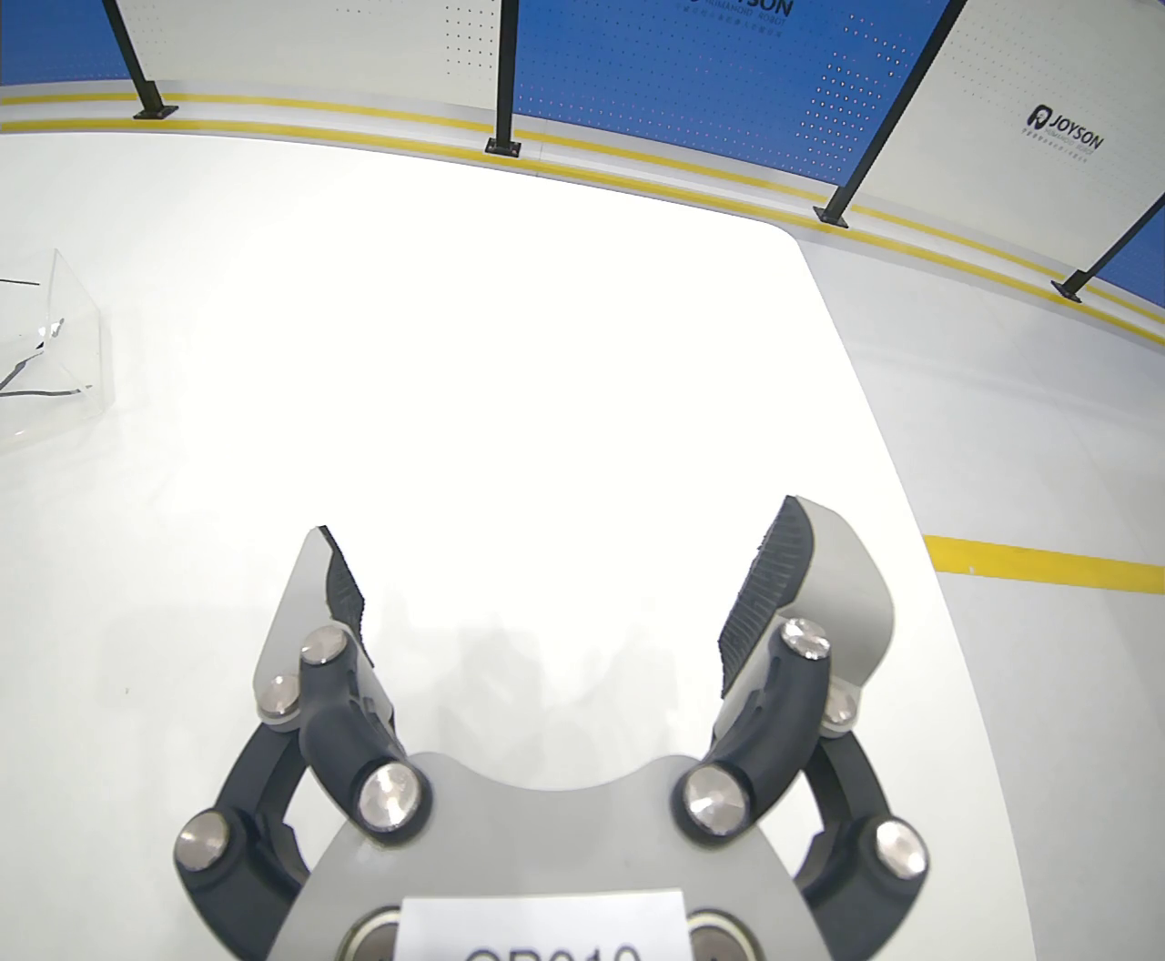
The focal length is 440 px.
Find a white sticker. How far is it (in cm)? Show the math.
Position in the image: (543, 924)
Edge pixels: (398, 925), (687, 925)
Apparent size = 687 - 398 = 289 px
Physical size ~ 3.3 cm
Depth = focal length * physical size / apparent size = 440 * 3.3 / 289 = 5.0 cm
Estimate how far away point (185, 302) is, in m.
0.283
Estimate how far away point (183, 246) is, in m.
0.313
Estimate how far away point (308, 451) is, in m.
0.230
